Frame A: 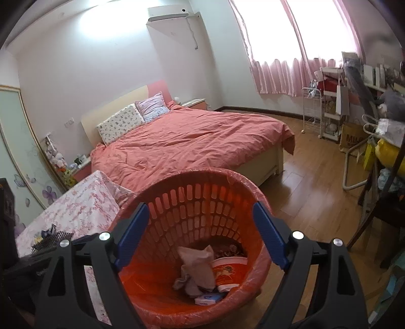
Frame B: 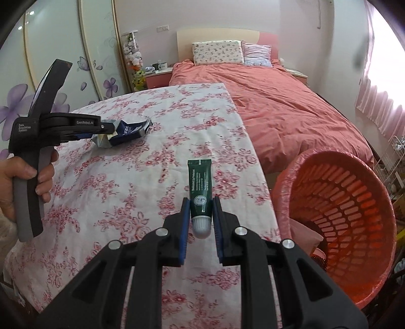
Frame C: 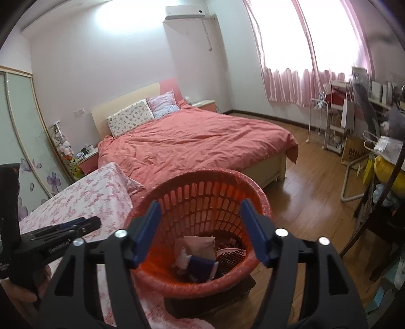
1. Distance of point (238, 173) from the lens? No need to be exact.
32 cm.
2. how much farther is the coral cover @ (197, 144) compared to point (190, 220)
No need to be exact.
68 cm.
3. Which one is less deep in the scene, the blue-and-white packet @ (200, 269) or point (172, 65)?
The blue-and-white packet @ (200, 269).
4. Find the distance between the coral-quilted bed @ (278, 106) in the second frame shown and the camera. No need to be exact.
86 cm.
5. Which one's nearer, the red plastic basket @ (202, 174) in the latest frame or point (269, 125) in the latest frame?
The red plastic basket @ (202, 174) in the latest frame.
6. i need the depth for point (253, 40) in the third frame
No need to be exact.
185 cm.
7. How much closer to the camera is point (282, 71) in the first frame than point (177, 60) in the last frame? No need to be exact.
63 cm.
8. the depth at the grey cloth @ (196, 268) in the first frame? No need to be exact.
29 cm.
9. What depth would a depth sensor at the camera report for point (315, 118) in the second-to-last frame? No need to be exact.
74 cm.
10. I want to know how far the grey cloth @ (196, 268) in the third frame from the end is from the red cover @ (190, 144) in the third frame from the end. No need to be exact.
84 cm.
